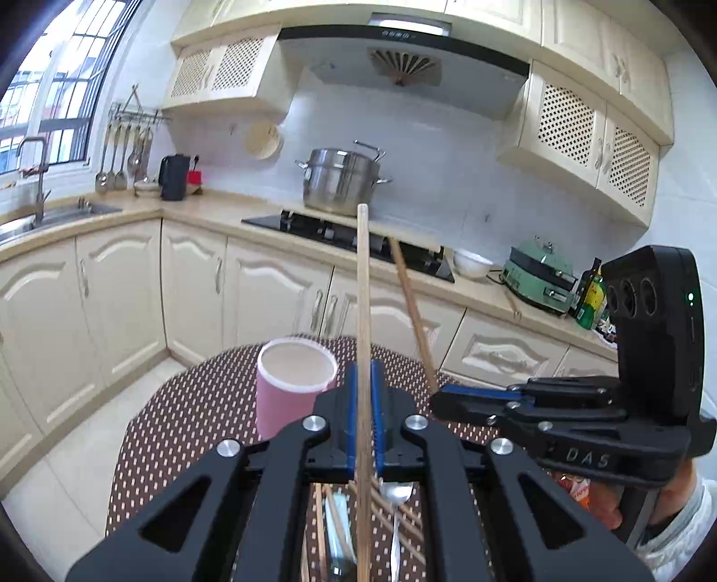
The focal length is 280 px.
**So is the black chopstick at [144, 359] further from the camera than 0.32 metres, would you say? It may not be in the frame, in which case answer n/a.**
n/a

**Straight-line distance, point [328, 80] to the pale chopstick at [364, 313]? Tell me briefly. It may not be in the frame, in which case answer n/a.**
roughly 1.42 metres

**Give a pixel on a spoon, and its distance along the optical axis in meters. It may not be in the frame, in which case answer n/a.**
[397, 492], 0.24 metres

